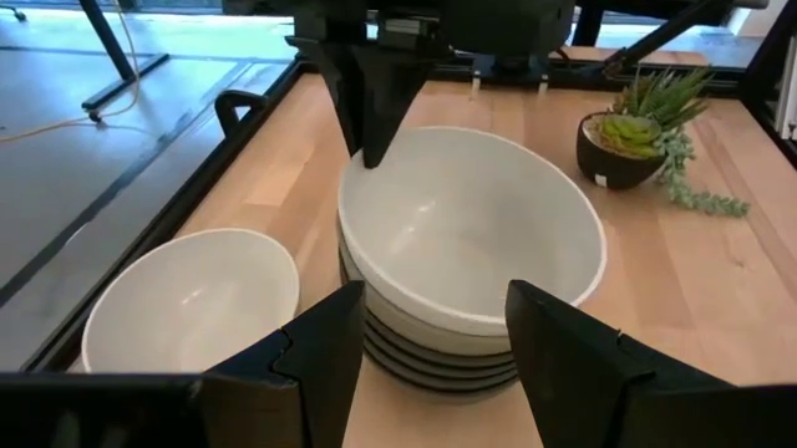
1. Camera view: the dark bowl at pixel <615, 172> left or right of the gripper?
right
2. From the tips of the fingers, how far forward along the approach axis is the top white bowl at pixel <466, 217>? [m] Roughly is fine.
~0.18m
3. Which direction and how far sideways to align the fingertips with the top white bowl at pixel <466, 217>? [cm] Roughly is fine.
right 4cm
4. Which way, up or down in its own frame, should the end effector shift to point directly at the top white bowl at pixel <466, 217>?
down
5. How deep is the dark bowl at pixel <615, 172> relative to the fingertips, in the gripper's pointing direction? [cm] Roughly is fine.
~35cm
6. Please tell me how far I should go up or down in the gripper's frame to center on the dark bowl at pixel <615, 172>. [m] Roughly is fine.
down 0.04m
